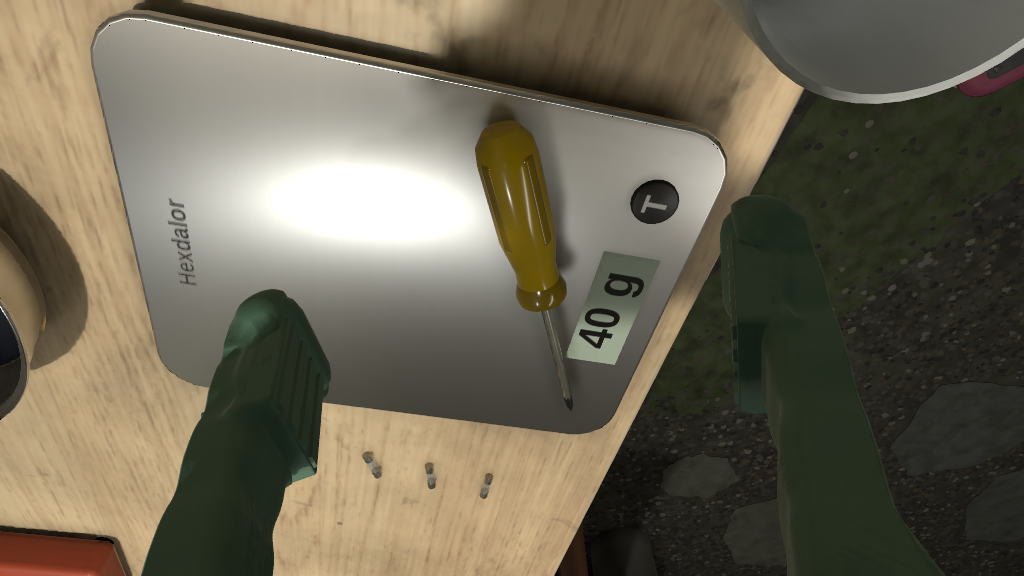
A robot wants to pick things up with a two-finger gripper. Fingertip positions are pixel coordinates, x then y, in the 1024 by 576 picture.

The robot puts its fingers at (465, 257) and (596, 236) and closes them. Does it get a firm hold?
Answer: Yes

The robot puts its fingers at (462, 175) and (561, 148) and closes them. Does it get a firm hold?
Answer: Yes

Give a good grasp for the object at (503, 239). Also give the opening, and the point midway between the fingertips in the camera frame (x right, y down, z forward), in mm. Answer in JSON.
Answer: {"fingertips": [[466, 223], [582, 200]], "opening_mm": 44, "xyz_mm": [4, -28, 210]}

